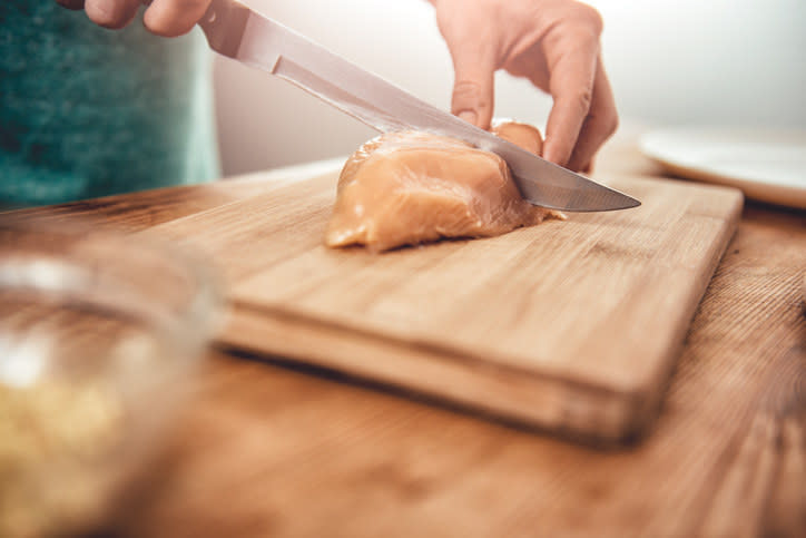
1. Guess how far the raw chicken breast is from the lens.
That's 49.0 cm.
